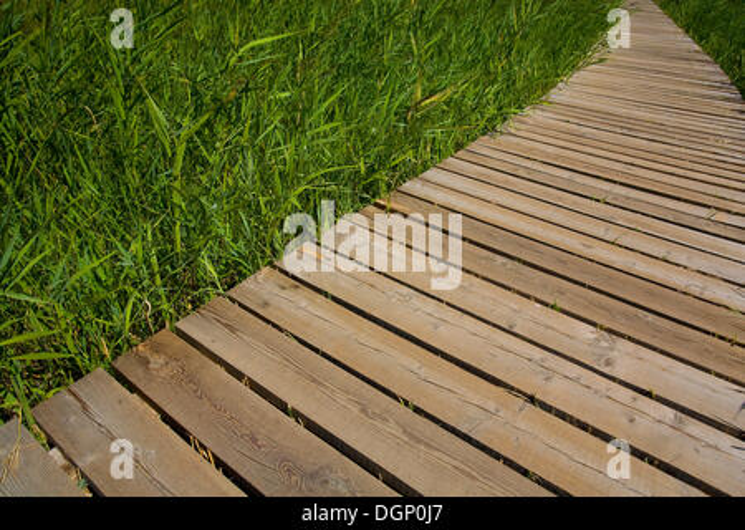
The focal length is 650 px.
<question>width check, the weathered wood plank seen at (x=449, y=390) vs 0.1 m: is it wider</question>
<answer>yes</answer>
